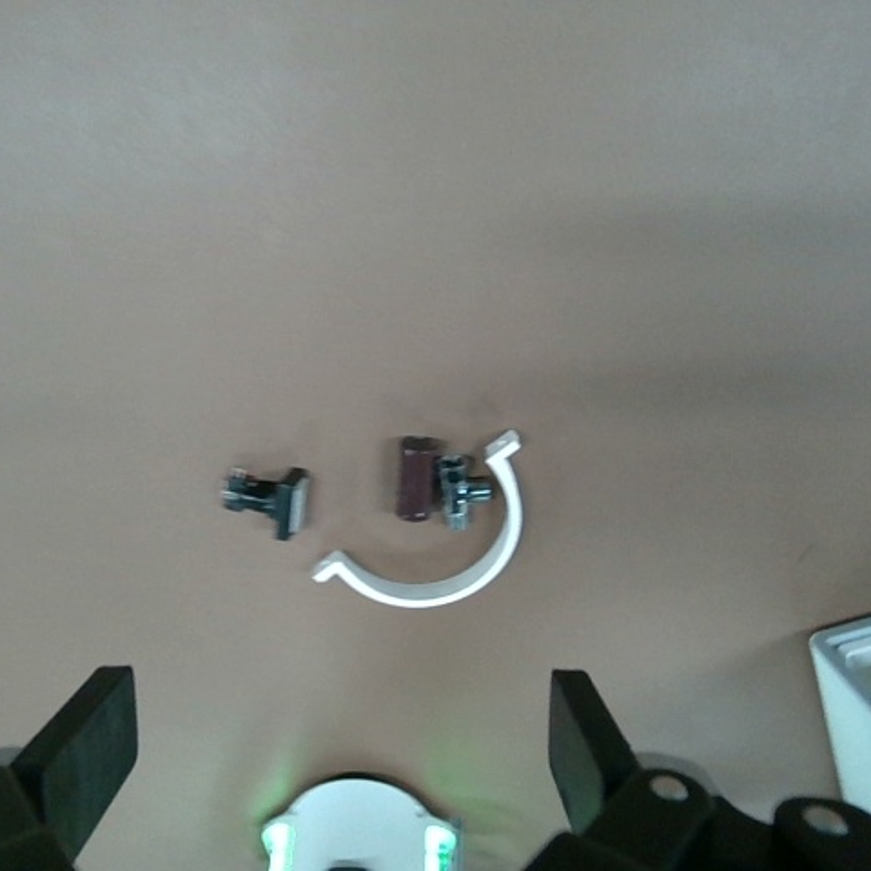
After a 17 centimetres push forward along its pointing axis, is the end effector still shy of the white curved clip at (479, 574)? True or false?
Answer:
true
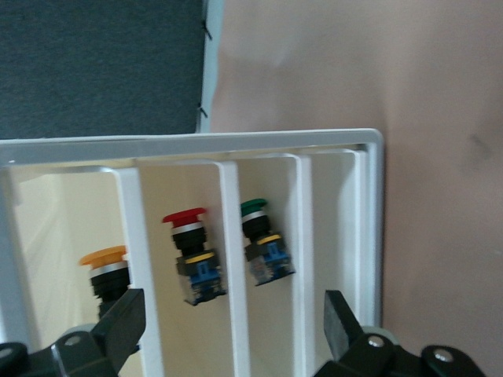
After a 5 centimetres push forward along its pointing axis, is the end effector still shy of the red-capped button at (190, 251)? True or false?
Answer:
true
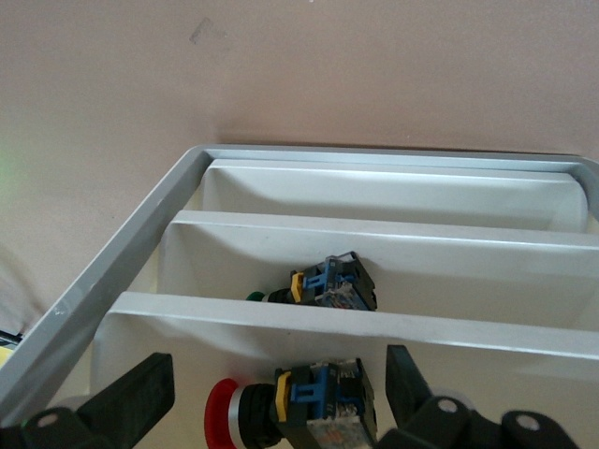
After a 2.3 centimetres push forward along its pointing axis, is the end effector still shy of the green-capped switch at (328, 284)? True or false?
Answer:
true
